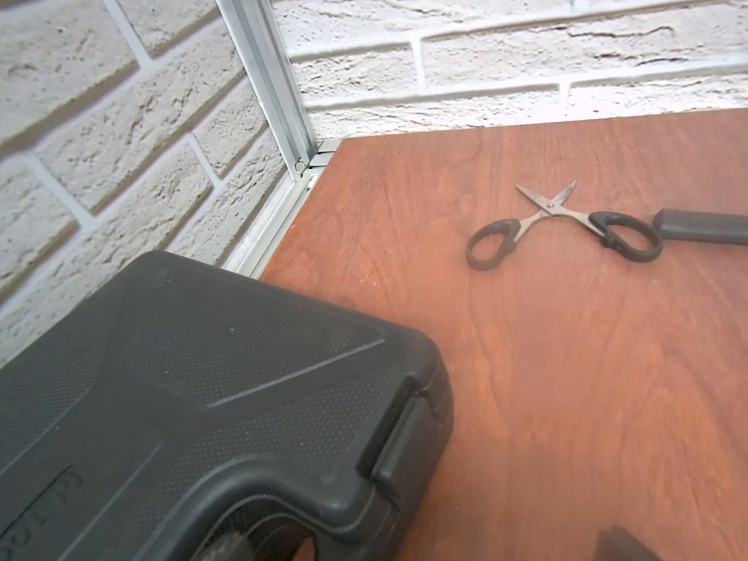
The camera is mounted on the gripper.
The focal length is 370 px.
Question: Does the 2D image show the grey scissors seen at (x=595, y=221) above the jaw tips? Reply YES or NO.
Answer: YES.

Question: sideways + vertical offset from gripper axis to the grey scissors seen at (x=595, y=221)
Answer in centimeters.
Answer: The gripper should go 11.5 centimeters right and 3.7 centimeters up.

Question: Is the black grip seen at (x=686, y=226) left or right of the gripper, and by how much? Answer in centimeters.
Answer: Maybe 16.3 centimeters right.

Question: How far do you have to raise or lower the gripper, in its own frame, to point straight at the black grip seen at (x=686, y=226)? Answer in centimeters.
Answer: The TCP, moving up or down in the gripper's frame to center on the black grip seen at (x=686, y=226), needs to go 3.9 centimeters up.

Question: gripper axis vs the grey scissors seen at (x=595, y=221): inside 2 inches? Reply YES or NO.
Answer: NO.

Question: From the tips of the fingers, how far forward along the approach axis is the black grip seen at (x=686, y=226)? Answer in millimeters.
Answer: The black grip seen at (x=686, y=226): 169 millimeters.

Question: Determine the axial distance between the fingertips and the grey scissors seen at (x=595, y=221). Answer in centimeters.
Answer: Approx. 19.2 centimeters.

